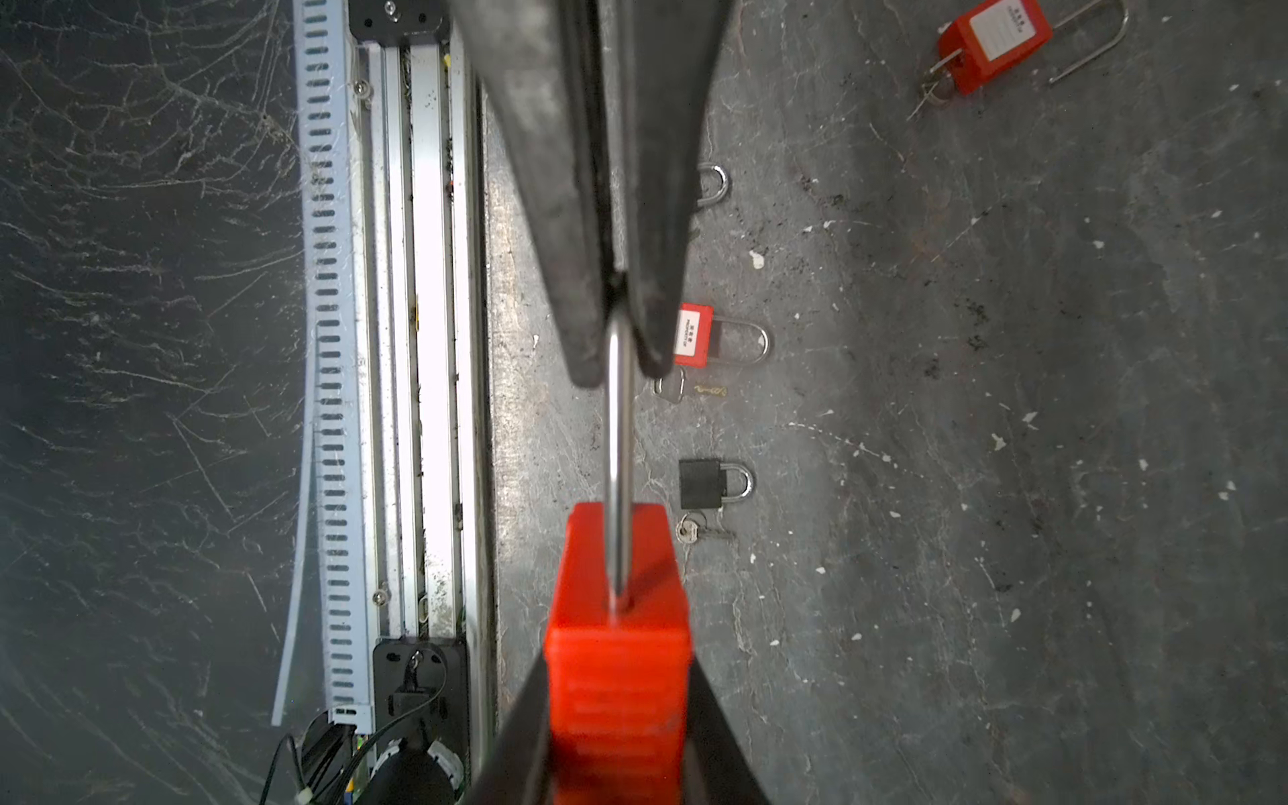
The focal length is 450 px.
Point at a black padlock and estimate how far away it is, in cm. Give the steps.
Location: (704, 473)
Edge pixels: (679, 484), (753, 484)
Apparent size = 753 - 679 = 74 px
Actual size ≈ 5.4 cm
Distance = focal length · actual size / apparent size = 450 · 5.4 / 74 = 32.8 cm
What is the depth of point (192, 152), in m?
0.34
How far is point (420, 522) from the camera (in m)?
0.35
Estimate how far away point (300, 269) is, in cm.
34.0
